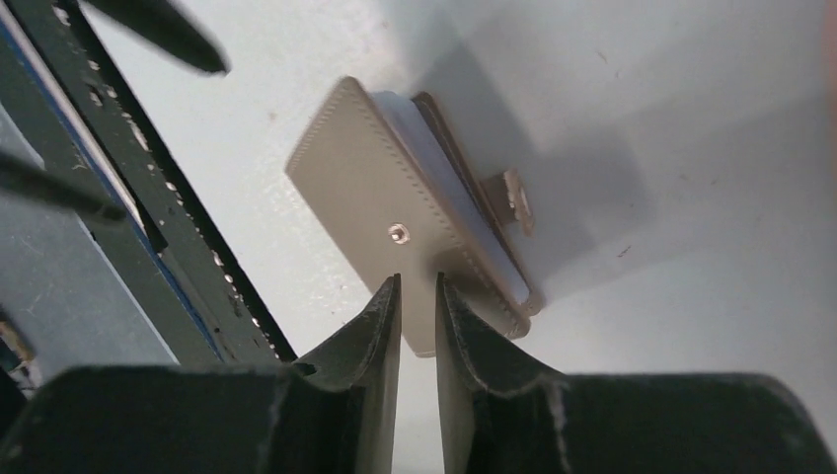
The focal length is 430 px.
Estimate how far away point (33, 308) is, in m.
0.442
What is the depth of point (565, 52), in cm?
14.2
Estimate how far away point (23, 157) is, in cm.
32.0
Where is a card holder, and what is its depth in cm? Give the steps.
Position in the image: (399, 231)
Endpoints: (337, 85), (519, 337)
Size in pixels = √((519 - 337)² + (337 - 85)²) = 311 px
Actual size ≈ 10.5 cm
Distance from the camera = focal length · actual size / size in pixels = 430 · 10.5 / 311 = 14.5 cm
